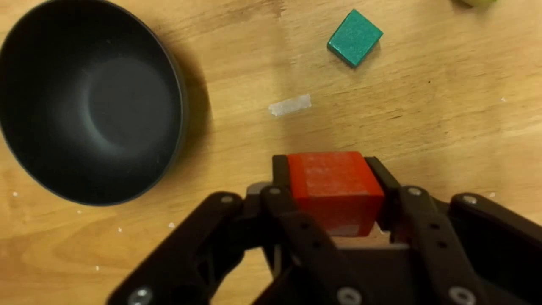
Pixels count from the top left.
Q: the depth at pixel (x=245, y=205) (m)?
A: 0.122
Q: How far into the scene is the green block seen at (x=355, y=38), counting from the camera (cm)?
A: 25.7
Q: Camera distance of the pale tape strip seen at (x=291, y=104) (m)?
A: 0.297
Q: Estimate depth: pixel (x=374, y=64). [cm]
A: 28.1
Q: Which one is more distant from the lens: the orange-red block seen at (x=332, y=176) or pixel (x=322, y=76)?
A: pixel (x=322, y=76)
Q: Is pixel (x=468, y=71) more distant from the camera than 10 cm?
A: Yes
